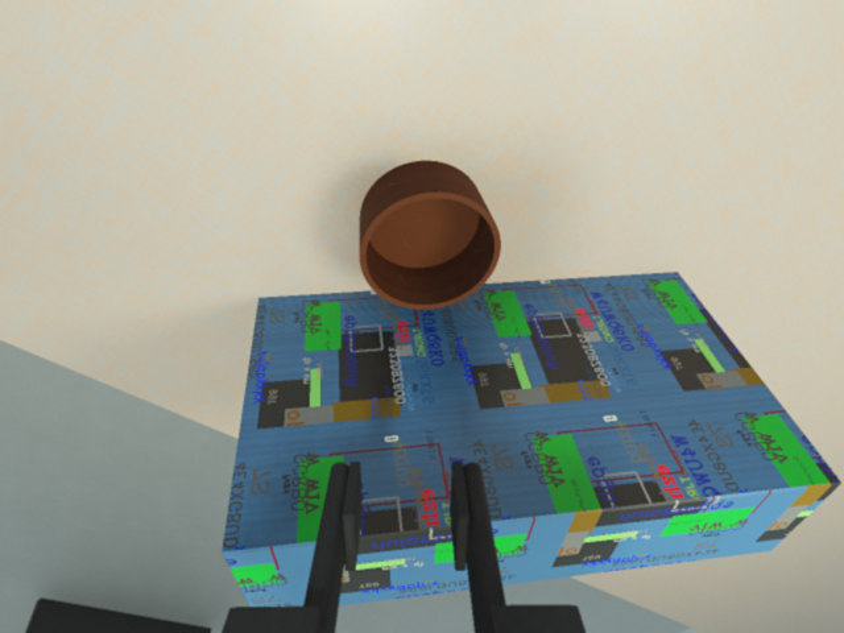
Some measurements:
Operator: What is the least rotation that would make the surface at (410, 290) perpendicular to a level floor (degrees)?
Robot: About 3 degrees.
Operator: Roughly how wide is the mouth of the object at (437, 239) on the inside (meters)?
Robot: About 0.057m.
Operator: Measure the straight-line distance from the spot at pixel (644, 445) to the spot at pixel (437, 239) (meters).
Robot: About 0.130m.
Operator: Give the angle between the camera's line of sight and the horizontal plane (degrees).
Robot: About 47 degrees.
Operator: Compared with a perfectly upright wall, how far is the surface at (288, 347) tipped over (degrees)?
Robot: About 0 degrees.
